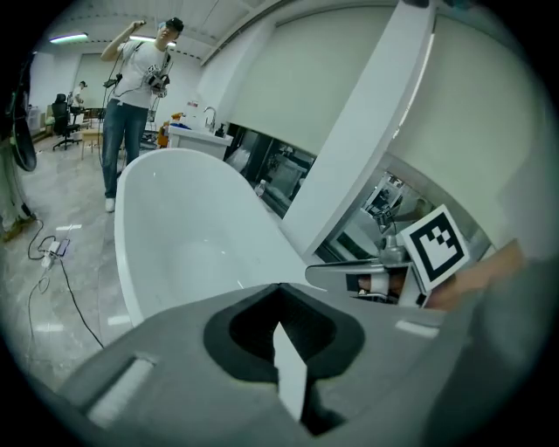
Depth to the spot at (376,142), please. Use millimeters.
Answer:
approx. 376 mm
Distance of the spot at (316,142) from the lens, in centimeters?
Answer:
approx. 68.6 cm
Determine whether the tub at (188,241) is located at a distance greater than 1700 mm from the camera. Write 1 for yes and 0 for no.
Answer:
0
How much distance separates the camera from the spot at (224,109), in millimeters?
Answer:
approx. 1291 mm
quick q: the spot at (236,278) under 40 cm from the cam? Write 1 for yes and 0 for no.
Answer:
0
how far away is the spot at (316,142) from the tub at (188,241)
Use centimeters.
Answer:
approx. 106.4 cm
